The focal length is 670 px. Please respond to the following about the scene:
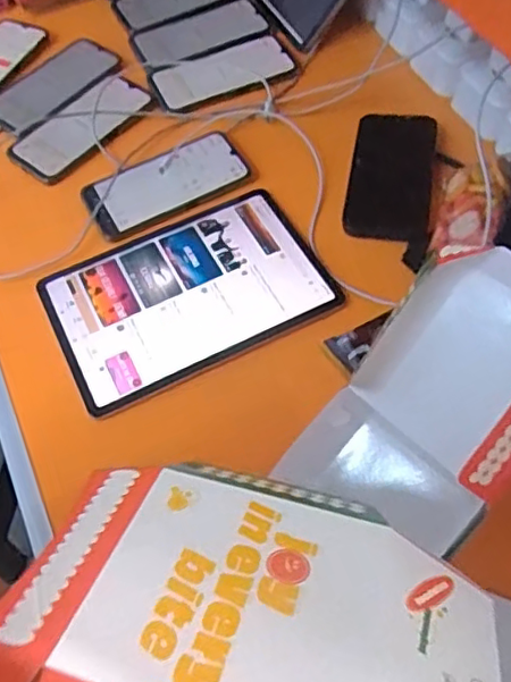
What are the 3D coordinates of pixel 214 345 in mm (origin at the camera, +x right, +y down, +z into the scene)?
(-38, 4, 596)

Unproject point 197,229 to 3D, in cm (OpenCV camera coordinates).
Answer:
(-6.0, -11.2, 66.6)

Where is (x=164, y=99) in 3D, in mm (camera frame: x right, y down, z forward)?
(-109, -286, 771)

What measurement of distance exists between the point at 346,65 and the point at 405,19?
81mm

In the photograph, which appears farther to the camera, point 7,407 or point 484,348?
point 7,407

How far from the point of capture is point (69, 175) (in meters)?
0.712

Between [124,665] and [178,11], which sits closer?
[124,665]

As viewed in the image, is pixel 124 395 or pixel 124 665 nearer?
pixel 124 665

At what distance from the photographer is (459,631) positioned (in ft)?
0.873

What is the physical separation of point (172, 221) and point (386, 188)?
0.221m

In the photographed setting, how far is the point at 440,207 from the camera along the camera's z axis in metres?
0.638

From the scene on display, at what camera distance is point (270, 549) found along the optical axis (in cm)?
28.2

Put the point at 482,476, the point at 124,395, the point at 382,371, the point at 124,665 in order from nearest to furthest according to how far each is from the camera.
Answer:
the point at 124,665
the point at 482,476
the point at 382,371
the point at 124,395

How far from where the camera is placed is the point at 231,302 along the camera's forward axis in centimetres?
62.5

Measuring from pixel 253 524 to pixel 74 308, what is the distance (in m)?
0.388

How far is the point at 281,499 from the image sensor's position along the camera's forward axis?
0.308 metres

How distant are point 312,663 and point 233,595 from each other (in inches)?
1.49

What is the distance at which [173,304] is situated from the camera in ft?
2.042

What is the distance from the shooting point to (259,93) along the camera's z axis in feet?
2.496

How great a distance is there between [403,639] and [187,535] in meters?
0.092

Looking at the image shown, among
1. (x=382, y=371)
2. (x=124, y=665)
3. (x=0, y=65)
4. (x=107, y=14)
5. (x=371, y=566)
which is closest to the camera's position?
(x=124, y=665)

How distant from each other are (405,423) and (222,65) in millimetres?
543

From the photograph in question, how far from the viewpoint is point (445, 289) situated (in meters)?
0.394
